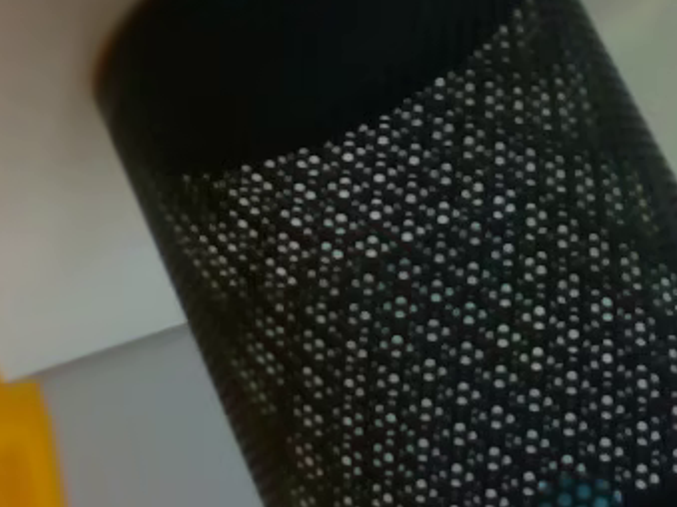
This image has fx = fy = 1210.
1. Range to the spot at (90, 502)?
Around 35.7 centimetres.
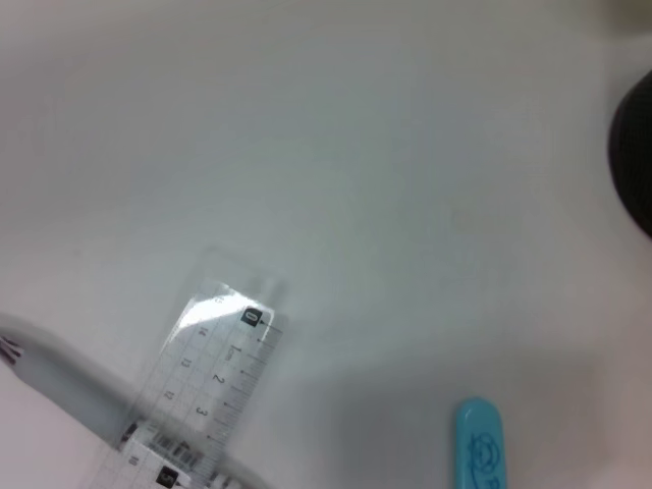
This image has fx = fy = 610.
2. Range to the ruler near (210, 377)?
Around 18.5 centimetres.
